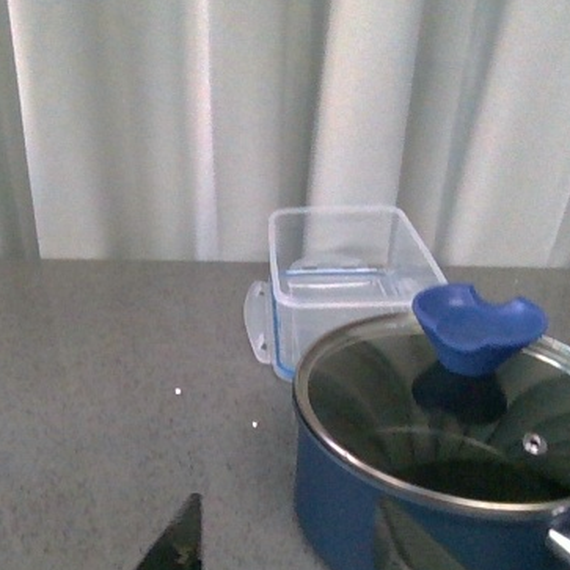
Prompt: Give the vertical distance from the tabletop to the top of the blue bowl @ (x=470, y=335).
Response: It reaches 139 millimeters.

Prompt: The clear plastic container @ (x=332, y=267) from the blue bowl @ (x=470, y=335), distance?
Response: Around 397 millimeters.

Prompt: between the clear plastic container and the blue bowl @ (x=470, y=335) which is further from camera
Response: I think the clear plastic container.

